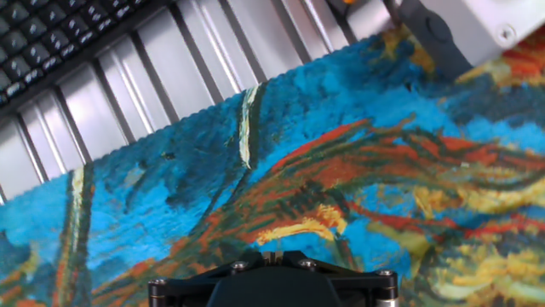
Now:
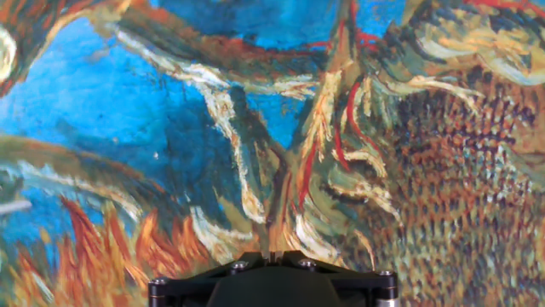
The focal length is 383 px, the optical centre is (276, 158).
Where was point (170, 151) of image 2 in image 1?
out of view
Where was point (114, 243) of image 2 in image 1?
out of view
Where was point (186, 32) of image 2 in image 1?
out of view
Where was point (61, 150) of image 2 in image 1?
out of view
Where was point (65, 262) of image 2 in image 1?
out of view
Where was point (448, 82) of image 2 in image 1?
out of view
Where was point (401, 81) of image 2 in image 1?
out of view
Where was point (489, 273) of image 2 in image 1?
out of view
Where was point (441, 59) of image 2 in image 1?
[462, 298]
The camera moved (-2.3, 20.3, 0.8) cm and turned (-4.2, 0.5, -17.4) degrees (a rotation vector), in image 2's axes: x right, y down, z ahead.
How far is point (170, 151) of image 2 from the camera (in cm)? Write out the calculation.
In image 1: out of view, so can't triangulate
Depth ~ 31.1 cm
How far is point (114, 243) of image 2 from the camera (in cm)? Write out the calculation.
In image 1: out of view, so can't triangulate
Depth ~ 31.4 cm
